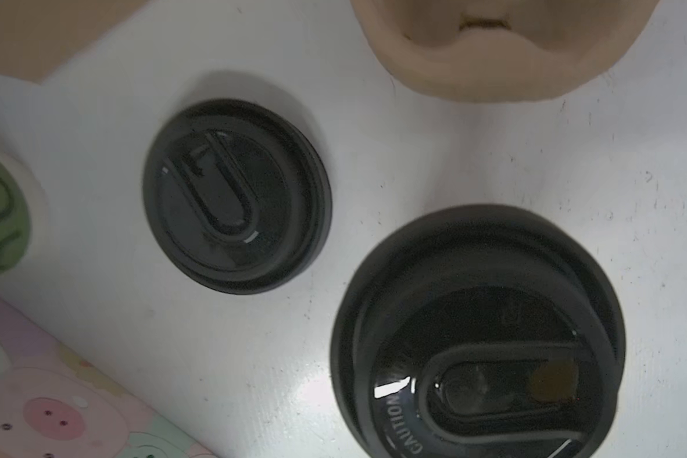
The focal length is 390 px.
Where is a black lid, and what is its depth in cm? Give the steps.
Pixel: (234, 171)
Opposite edges: (161, 247), (310, 143)
Size in the image = sqrt((310 - 161)^2 + (247 - 143)^2) = 182 px
Actual size ≈ 8.7 cm
Distance from the camera = focal length * actual size / size in the image = 390 * 8.7 / 182 = 18.6 cm
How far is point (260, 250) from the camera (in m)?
0.191
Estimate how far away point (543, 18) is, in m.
0.159
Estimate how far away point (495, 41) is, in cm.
13.8
